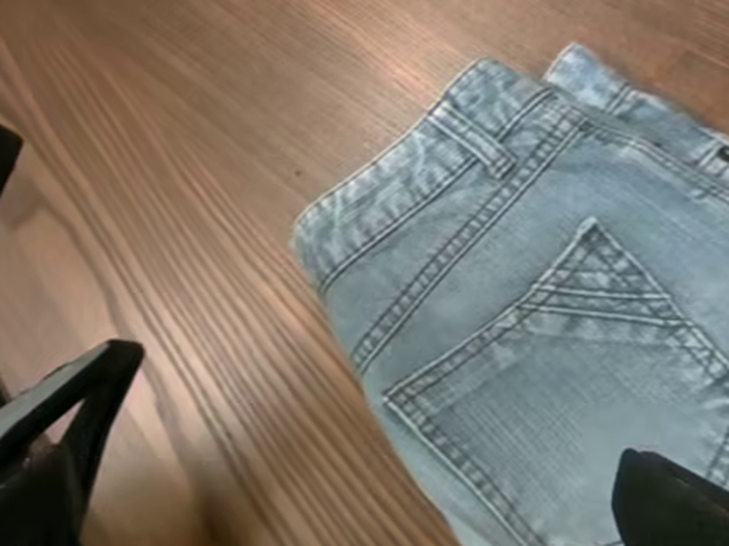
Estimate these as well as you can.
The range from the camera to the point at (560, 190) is 26.2 cm.
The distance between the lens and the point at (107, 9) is 44.0 cm.
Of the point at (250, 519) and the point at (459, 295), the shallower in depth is the point at (459, 295).
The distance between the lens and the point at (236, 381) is 33.8 cm.
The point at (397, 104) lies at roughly 33.2 cm from the camera.
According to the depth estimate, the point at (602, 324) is 25.2 cm from the camera.
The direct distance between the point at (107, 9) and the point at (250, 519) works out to 39.7 cm.
